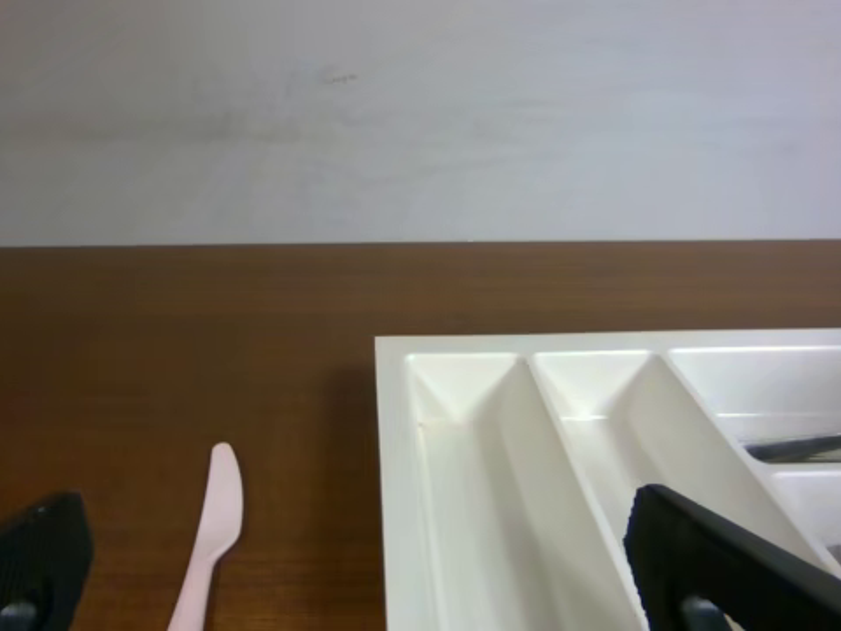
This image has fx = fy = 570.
Operator: Give the along-axis distance from the fingertip plane to the small metal spoon seen at (794,449).
Robot: ~8.0 inches
Operator: Should the hand be moved left or right to match up with the small metal spoon seen at (794,449)?
Robot: Right
